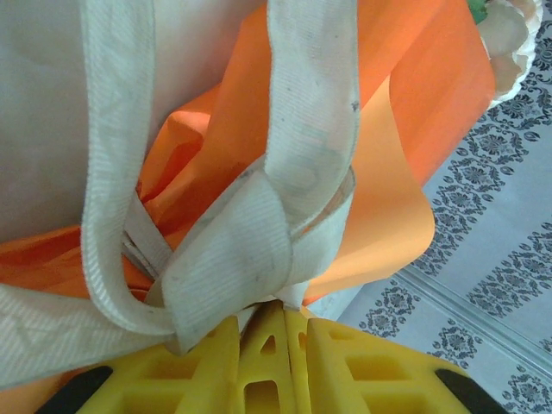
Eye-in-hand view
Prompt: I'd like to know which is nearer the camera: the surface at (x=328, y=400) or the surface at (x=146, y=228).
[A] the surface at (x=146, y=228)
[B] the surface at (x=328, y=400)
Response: [B] the surface at (x=328, y=400)

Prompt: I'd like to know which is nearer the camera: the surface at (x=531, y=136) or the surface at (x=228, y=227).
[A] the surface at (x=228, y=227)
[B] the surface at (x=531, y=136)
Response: [A] the surface at (x=228, y=227)

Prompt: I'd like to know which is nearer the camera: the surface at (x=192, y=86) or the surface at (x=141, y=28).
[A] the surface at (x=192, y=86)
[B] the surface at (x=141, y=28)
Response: [B] the surface at (x=141, y=28)

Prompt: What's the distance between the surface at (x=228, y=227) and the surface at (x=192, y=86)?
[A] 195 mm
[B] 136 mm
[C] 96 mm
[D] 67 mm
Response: [D] 67 mm

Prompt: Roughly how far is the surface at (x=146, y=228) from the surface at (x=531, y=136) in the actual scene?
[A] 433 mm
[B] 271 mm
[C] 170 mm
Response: [A] 433 mm

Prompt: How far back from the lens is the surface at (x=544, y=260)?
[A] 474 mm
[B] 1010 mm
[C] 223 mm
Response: [A] 474 mm

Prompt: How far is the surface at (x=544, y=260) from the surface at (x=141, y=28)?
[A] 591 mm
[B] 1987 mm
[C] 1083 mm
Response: [A] 591 mm

